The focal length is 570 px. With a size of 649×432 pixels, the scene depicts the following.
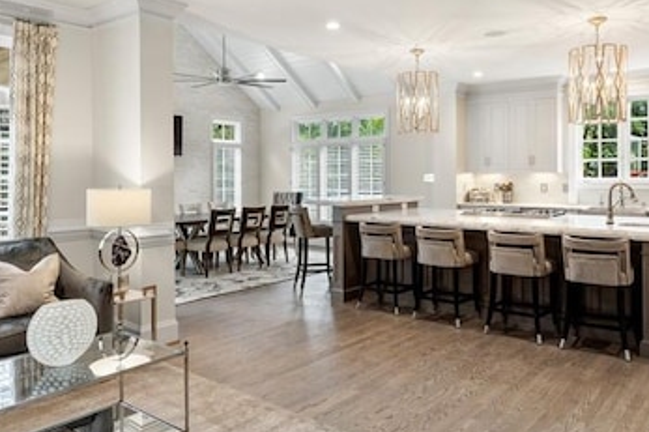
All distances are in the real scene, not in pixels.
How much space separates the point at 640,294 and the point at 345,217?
286cm

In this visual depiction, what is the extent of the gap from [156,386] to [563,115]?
6.86 meters

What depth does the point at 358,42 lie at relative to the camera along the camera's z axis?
19.9 ft

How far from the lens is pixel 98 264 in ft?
16.1

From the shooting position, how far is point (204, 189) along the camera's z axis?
34.8 feet

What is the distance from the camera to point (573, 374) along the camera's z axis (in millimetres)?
4045

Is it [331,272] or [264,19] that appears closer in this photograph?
[264,19]

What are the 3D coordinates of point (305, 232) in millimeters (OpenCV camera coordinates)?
(-221, 187, 6585)

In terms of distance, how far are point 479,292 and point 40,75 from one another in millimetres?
4270

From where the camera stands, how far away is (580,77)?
4.93m

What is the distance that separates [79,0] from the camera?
175 inches

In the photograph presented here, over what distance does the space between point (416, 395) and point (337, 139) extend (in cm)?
766

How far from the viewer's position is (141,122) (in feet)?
14.5

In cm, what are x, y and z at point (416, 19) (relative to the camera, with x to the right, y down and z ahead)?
(83, -180, 519)

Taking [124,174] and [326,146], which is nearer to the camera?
[124,174]

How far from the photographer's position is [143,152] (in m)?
4.43

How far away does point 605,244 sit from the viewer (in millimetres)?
4298

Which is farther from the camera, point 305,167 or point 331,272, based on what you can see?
point 305,167

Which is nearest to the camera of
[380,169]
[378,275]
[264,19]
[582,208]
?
[264,19]

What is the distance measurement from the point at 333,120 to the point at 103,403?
810 centimetres

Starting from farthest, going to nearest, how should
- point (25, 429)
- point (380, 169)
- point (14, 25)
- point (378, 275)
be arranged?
point (380, 169)
point (378, 275)
point (14, 25)
point (25, 429)

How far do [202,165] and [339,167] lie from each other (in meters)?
2.57

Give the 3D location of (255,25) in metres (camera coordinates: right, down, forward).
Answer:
(-0.65, -1.79, 5.28)
